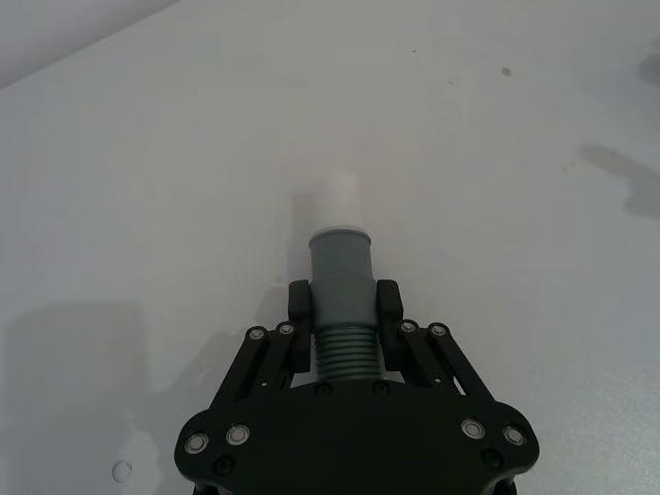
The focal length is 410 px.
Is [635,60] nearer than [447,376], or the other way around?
[447,376]

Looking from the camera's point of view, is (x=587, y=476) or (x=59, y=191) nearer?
(x=587, y=476)

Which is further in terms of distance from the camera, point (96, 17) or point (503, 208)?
point (96, 17)

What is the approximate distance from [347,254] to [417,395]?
68 millimetres

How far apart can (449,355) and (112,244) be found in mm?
163

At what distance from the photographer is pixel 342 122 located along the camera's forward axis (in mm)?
220

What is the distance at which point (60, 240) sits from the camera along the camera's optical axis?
20.1 centimetres

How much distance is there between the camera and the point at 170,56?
0.250 m

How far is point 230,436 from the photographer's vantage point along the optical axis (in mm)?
96

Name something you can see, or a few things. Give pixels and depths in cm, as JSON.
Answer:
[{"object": "smooth grey cuff", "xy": [340, 263], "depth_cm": 15.9}]

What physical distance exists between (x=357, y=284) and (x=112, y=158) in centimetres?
15.7

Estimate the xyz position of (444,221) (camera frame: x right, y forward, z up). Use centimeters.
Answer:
(5.4, 18.9, 1.3)

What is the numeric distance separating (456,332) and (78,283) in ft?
0.568

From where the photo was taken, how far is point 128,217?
204mm

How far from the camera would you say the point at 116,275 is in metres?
0.191

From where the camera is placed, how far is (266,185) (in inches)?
8.14

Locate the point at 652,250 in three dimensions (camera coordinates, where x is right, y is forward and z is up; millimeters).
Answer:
(142, 176, 0)

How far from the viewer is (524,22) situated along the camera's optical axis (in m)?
0.240
